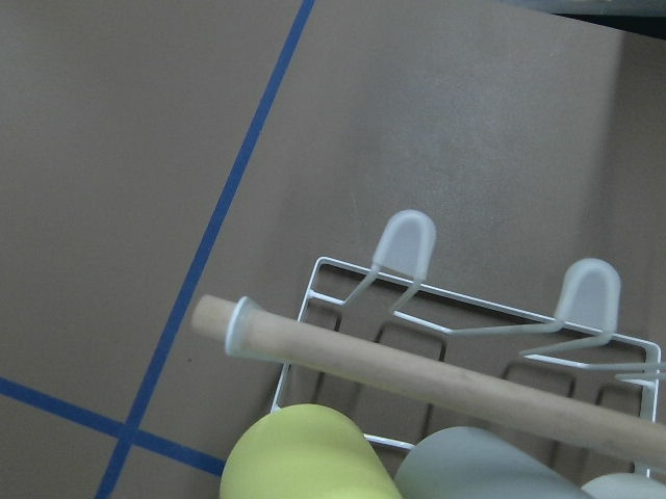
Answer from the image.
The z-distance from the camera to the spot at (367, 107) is 37 cm.
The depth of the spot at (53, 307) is 34 cm.
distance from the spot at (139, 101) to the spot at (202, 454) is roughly 27 cm
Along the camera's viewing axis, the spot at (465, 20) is 39 cm out.
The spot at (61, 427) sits 32 cm from the camera.
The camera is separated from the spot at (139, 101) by 38 cm.
